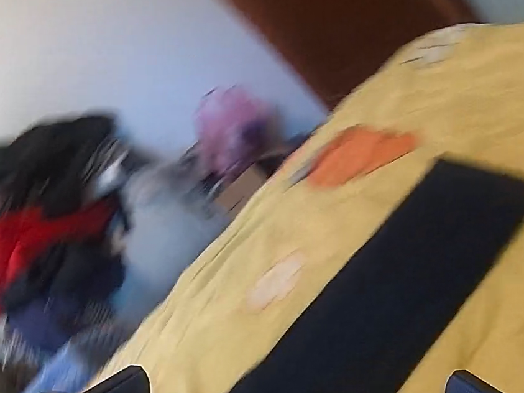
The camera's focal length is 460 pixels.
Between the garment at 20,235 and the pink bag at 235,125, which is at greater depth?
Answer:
That would be the pink bag.
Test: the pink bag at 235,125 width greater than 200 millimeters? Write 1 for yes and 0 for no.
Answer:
1
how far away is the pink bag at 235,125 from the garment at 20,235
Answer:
I'd say 97.3 centimeters.
